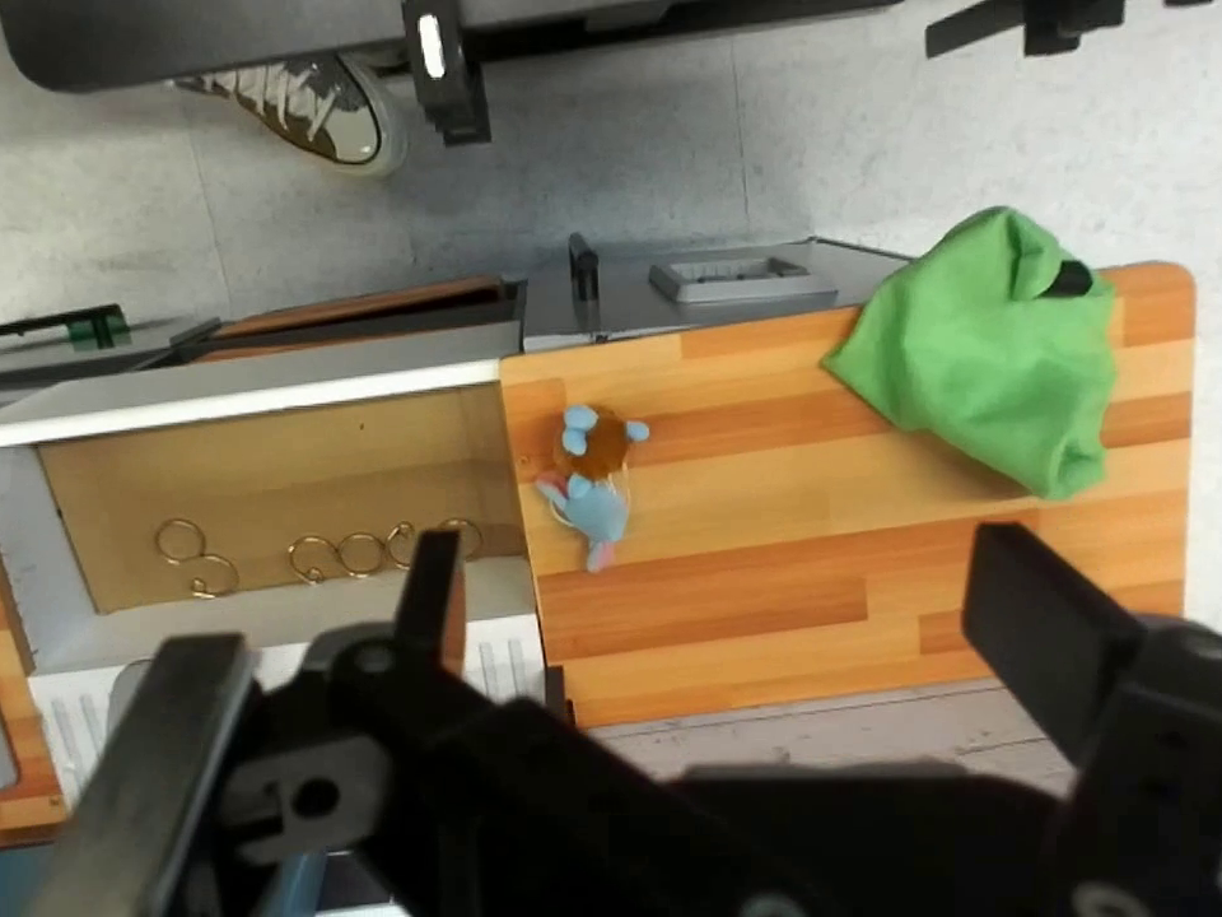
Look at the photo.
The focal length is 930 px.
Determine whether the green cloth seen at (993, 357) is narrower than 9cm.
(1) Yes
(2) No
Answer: 2
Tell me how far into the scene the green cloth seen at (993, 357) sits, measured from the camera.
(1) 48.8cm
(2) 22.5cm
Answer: 1
